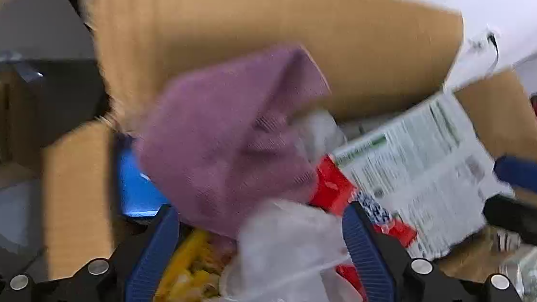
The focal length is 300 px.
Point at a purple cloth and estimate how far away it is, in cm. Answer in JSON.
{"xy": [215, 145], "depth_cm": 14.4}
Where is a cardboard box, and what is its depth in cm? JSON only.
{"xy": [383, 52], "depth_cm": 20.1}
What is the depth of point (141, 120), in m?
0.18
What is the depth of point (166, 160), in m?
0.14
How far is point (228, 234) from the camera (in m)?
0.16
